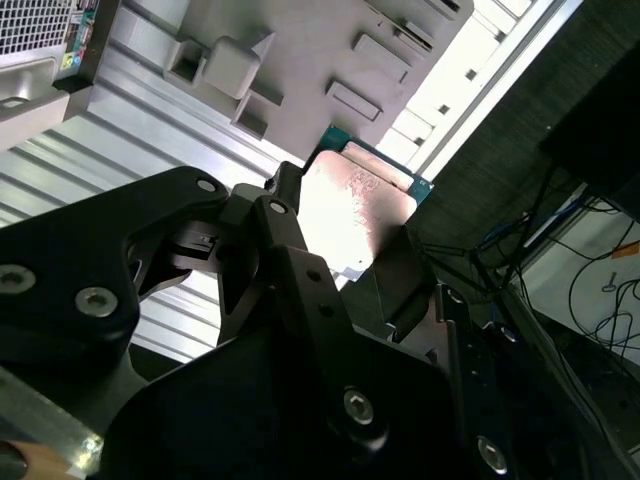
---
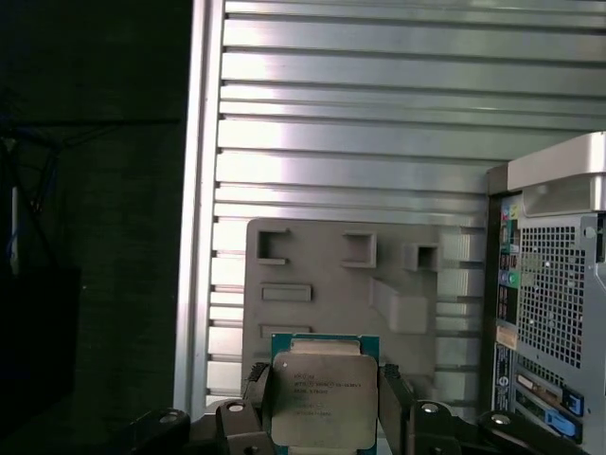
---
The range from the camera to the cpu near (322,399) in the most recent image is 6.0 in.
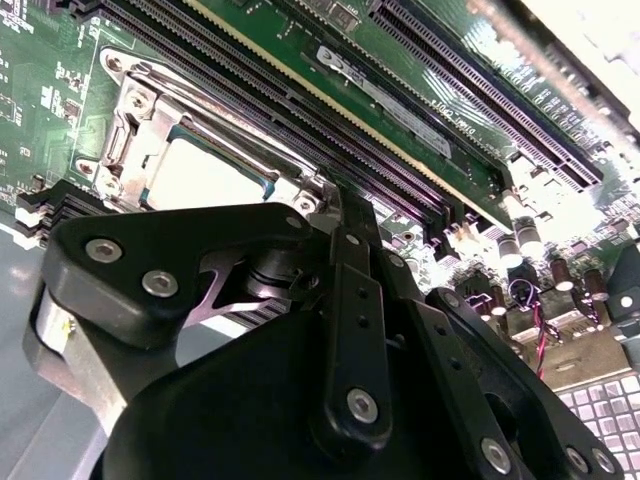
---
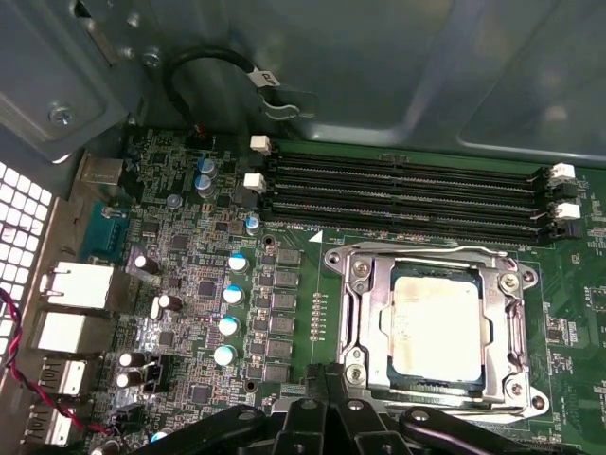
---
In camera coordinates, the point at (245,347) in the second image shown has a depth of 16.7 in.
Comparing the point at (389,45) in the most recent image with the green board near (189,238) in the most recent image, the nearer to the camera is the point at (389,45) in the most recent image.
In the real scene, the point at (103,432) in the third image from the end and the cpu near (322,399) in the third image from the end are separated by 56.9 in, point to point.
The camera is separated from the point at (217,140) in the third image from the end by 17.2 in.
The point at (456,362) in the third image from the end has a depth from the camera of 16.8 in.
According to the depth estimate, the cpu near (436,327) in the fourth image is 6.6 in from the camera.
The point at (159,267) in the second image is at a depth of 50.0 in.
